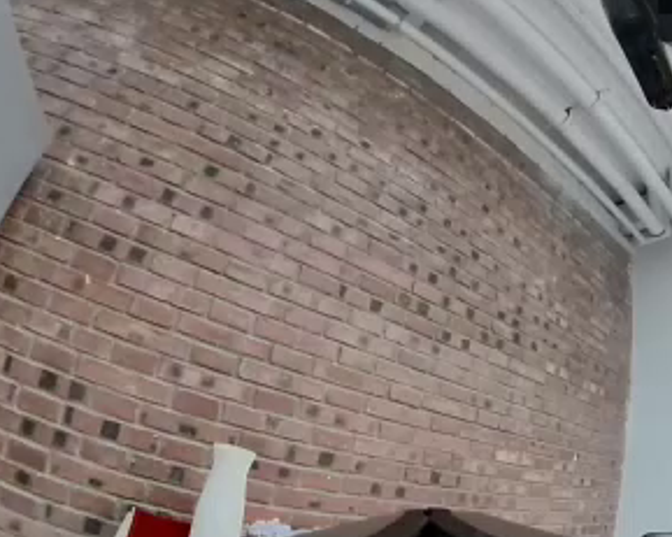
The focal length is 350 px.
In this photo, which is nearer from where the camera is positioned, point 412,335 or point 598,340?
point 412,335

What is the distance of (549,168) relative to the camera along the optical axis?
1.638 meters

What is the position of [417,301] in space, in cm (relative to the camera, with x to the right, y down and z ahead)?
(25.8, 10.1, 110.7)

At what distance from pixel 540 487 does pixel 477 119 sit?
5.388 feet

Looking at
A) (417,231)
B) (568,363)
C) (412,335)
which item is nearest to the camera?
(412,335)

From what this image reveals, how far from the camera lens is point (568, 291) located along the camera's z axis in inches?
56.64

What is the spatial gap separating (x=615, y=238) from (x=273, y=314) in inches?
83.06

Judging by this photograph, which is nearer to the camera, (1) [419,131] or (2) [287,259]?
(2) [287,259]

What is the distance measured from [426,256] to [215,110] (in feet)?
2.626

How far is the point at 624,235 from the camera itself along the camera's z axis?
185.7 cm

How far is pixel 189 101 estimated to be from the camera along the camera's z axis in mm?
1030

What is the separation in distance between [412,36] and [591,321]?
5.083 feet

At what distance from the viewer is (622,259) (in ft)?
5.846

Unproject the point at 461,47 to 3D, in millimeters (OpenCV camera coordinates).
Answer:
(456, -915, 1300)

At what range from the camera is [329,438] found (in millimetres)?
881

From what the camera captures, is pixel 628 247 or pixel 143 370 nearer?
pixel 143 370

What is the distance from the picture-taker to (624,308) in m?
1.646

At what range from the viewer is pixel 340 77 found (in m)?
1.267

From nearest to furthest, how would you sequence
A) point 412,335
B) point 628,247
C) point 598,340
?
point 412,335 → point 598,340 → point 628,247

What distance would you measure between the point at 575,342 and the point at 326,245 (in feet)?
4.068

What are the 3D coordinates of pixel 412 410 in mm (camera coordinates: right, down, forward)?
(224, 429, 987)

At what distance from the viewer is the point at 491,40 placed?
4.258 feet

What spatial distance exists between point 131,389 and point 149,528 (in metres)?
0.313
